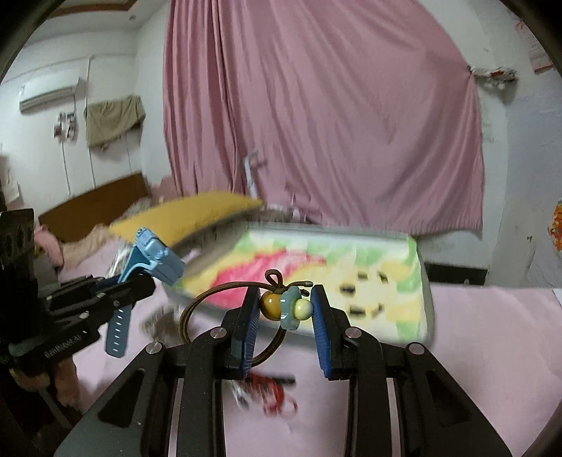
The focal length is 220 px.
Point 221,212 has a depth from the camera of 31.8 inches.
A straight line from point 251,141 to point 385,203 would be 39.0 inches long.
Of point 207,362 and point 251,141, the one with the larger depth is point 251,141.
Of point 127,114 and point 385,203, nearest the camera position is point 385,203.
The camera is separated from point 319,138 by 47.1 inches.
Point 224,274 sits 13.2 inches from the camera.
